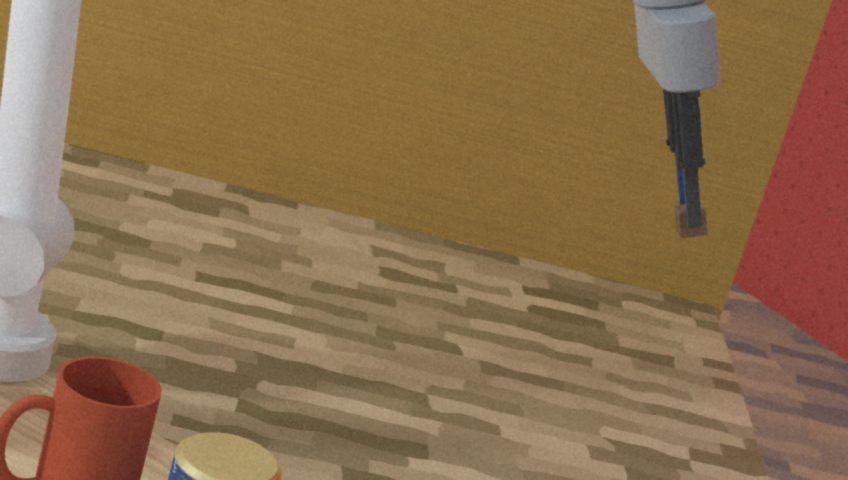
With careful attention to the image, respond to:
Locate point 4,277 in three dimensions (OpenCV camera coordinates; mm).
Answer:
(-326, 29, 1567)

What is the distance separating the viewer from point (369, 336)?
1867 millimetres

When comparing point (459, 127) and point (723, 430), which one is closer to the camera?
point (723, 430)

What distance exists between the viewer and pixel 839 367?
165.15 inches

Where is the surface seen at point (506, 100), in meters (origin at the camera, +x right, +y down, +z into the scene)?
(0.086, -0.145, 2.091)

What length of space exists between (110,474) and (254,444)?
0.104 meters

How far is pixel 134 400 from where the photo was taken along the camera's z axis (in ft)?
4.729

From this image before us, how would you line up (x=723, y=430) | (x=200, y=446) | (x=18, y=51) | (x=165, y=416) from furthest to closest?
(x=723, y=430), (x=165, y=416), (x=18, y=51), (x=200, y=446)

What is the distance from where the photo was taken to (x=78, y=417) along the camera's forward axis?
1.378 meters

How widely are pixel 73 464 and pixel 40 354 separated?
0.234 metres

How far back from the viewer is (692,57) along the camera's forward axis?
1392mm

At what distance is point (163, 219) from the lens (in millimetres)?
1991

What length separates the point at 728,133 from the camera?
2103 millimetres

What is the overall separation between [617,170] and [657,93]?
0.093 m

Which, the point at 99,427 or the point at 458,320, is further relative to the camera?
the point at 458,320

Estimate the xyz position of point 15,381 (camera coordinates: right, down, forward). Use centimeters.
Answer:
(-32.4, 11.2, 160.0)

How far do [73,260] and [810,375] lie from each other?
2535 mm

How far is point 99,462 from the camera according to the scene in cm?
138.9

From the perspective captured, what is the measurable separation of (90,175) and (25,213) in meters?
0.489

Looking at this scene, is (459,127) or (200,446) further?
(459,127)

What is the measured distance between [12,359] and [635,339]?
0.695 meters

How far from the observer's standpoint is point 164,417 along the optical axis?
1620 millimetres

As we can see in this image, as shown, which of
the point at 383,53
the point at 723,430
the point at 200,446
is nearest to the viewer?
the point at 200,446
